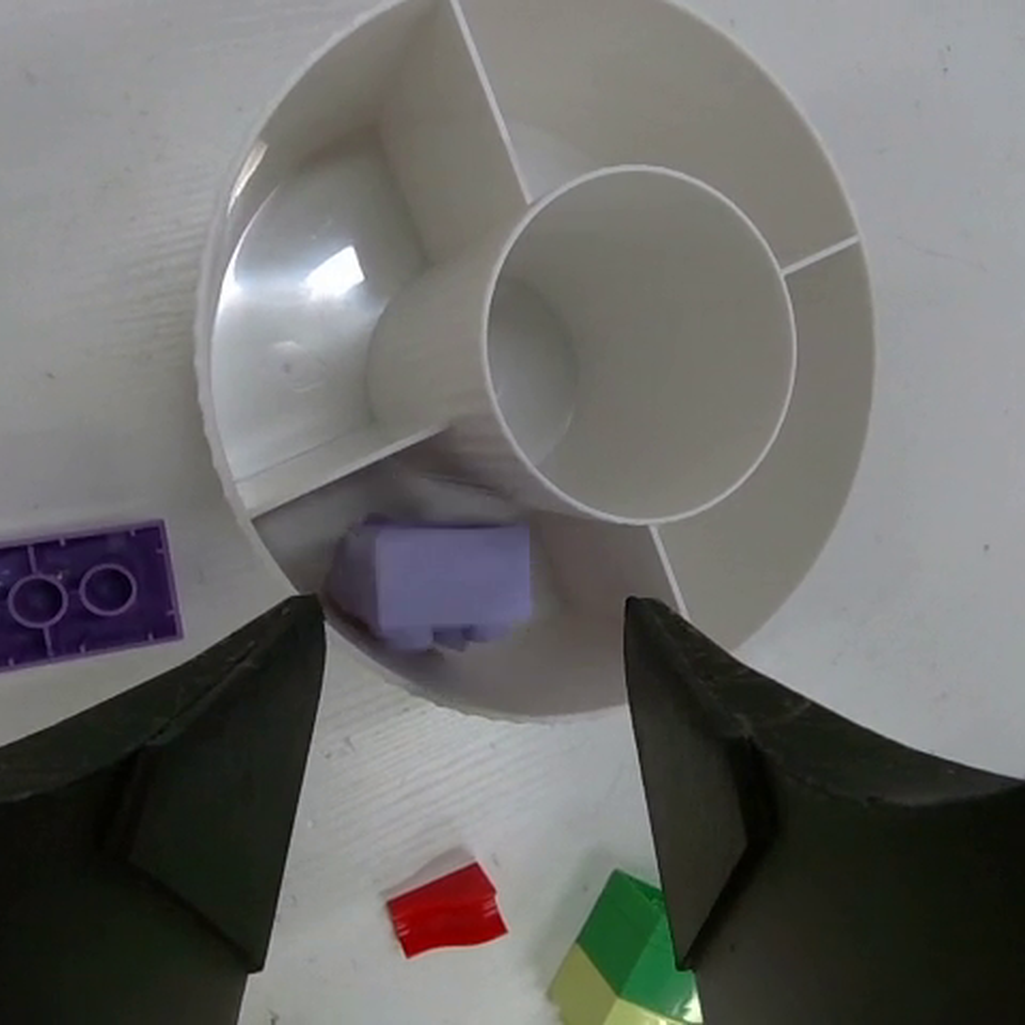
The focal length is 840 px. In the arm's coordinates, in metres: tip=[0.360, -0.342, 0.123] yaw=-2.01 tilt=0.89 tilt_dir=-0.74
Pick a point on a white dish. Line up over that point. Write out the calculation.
White dish: at (293, 321)
Where the gripper would land: (427, 595)
Error right in the picture ~ -0.018 m
Error up in the picture ~ 0.069 m
Picture right, in the arm's axes = (cos(yaw), sin(yaw)) = (cos(-2.01), sin(-2.01)) = (-0.425, -0.905)
Picture up, in the arm's axes = (-sin(yaw), cos(yaw)) = (0.905, -0.425)
Move = error right * picture right + error up * picture up = -0.018 * (-0.425, -0.905) + 0.069 * (0.905, -0.425) = (0.070, -0.013) m
Goal = tip + move = (0.360, -0.342) + (0.070, -0.013) = (0.430, -0.355) m
Length of the move = sqrt(0.070**2 + (-0.013)**2) = 0.071 m
Lined up before the move (within 0.02 m)? 0.071 >= 0.02, so no
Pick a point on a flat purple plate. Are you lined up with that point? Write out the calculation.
Flat purple plate: at (24, 605)
Where the gripper would land: (427, 595)
Error right in the picture ~ -0.086 m
Error up in the picture ~ -0.005 m
Picture right, in the arm's axes = (cos(yaw), sin(yaw)) = (cos(-2.01), sin(-2.01)) = (-0.425, -0.905)
Picture up, in the arm's axes = (-sin(yaw), cos(yaw)) = (0.905, -0.425)
Move = error right * picture right + error up * picture up = -0.086 * (-0.425, -0.905) + (-0.005) * (0.905, -0.425) = (0.032, 0.080) m
Goal = tip + move = (0.360, -0.342) + (0.032, 0.080) = (0.392, -0.262) m
Length of the move = sqrt(0.032**2 + 0.080**2) = 0.086 m
Lined up (within 0.02 m)? 0.086 >= 0.02, so no
